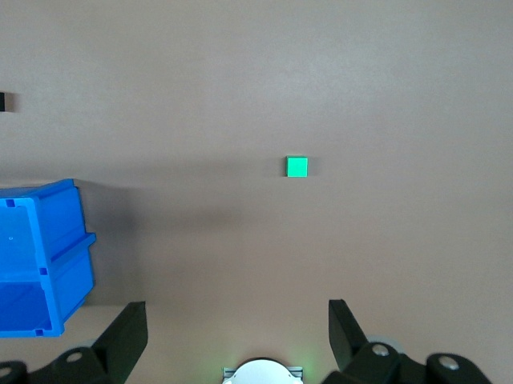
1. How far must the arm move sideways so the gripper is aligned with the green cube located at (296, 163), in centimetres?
8.5 centimetres to the right
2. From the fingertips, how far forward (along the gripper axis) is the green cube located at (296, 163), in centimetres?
~41.6 centimetres
